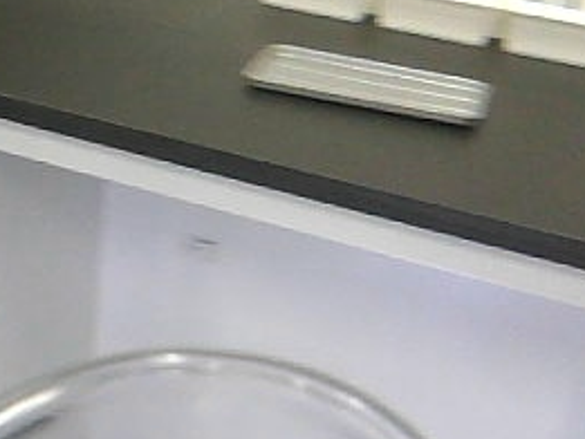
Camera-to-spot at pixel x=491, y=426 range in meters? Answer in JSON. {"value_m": 1.37}
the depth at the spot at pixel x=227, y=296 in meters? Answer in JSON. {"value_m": 1.43}
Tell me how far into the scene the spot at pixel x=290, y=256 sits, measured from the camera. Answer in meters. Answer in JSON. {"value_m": 1.38}
